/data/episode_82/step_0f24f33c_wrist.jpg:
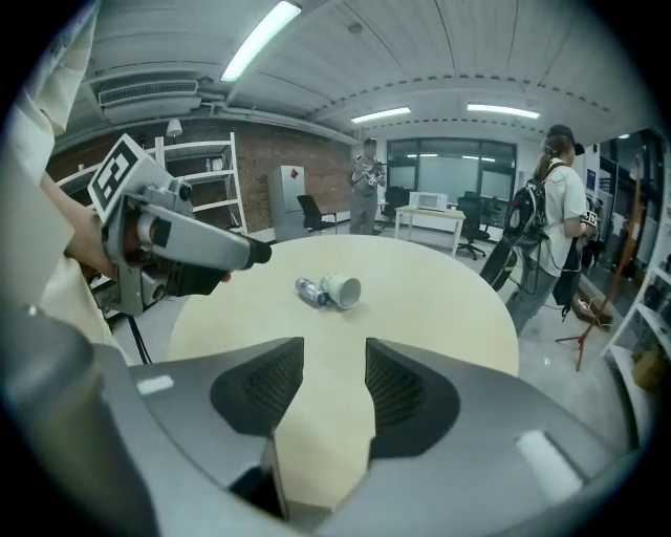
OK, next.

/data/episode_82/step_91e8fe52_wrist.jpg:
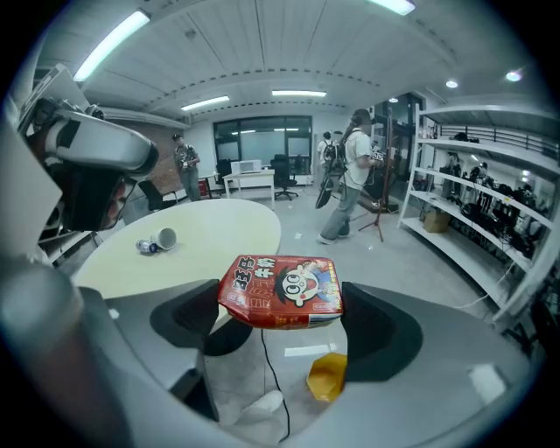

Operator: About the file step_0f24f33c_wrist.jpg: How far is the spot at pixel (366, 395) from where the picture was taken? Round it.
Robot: 0.19 m
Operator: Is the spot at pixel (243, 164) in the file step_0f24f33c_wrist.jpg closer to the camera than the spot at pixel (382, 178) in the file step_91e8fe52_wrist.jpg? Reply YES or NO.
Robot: NO
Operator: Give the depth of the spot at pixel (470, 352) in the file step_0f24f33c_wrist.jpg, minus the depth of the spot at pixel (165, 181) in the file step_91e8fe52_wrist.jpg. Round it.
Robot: -2.95 m
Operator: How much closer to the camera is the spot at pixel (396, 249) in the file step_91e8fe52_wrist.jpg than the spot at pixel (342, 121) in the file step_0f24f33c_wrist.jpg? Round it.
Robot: 1.90 m
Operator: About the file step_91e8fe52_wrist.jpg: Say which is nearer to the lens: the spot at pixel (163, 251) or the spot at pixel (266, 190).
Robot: the spot at pixel (163, 251)
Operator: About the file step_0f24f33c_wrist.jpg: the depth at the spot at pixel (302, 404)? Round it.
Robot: 0.18 m
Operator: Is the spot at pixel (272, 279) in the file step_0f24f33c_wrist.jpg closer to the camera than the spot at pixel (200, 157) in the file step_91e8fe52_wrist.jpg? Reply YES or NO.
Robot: YES
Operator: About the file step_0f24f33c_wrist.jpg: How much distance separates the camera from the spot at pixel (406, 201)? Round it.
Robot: 4.09 m
